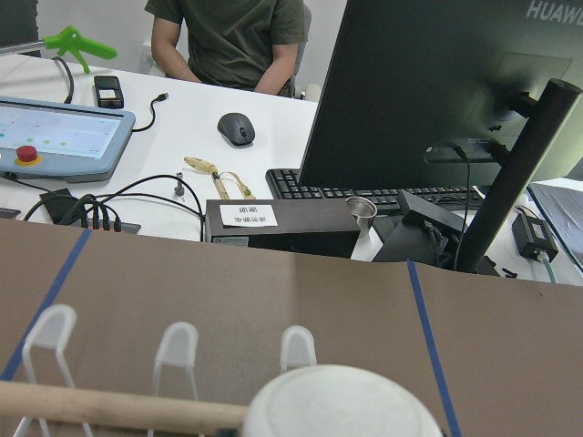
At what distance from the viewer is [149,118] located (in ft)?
2.986

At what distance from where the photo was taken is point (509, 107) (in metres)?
0.563

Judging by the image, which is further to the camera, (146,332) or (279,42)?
(279,42)

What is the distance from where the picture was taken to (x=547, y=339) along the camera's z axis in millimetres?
493

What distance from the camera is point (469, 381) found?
0.431 m

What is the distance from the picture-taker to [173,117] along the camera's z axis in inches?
36.68

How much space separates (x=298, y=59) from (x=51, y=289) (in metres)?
1.269

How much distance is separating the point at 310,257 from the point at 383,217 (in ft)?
0.974

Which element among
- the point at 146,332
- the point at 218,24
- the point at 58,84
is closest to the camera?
the point at 146,332

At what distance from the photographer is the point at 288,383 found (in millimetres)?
162

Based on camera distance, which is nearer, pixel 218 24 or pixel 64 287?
pixel 64 287

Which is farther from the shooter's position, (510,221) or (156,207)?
(510,221)

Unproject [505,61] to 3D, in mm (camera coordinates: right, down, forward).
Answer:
(260, -190, 514)

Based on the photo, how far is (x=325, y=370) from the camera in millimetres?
169

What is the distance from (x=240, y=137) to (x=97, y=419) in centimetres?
74.9

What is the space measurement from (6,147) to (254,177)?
424 mm

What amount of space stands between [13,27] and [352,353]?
1315 millimetres

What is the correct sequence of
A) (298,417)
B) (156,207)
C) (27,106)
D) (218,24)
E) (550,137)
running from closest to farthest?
(298,417) < (550,137) < (156,207) < (27,106) < (218,24)

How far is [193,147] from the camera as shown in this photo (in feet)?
2.820

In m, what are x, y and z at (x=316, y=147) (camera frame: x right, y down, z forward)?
(0.031, -0.091, 0.546)

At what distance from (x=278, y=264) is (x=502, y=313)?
0.279m

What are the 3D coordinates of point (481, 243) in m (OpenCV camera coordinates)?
(0.278, 0.039, 0.619)

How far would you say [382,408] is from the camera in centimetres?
15.6
